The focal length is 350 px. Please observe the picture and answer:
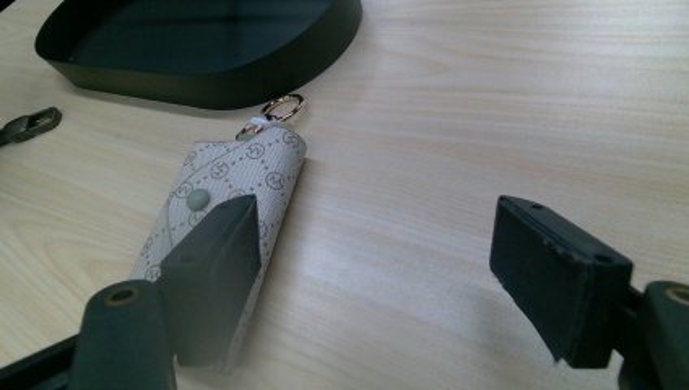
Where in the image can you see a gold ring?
(298,101)

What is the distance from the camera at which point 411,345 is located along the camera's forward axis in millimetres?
130

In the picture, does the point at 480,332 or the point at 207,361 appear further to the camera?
the point at 480,332

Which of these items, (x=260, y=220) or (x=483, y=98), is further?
(x=483, y=98)

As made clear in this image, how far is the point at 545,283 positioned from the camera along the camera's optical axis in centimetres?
7.6

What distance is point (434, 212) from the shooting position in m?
0.154

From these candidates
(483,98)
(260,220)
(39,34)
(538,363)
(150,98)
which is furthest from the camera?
(39,34)

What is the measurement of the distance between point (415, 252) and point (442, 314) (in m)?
0.027

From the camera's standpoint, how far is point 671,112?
0.148 metres

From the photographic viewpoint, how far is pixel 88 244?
197 millimetres

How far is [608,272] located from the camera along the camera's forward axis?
0.206 ft

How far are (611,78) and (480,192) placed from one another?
0.282ft

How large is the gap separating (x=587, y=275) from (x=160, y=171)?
0.217 m

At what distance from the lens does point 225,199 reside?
0.155 m

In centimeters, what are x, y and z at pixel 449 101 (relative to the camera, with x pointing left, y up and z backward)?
(-5.5, 4.8, -18.3)

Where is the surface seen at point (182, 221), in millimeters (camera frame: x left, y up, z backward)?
(69, -12, -151)

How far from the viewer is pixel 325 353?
0.136 m

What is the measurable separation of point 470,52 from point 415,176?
0.086 meters
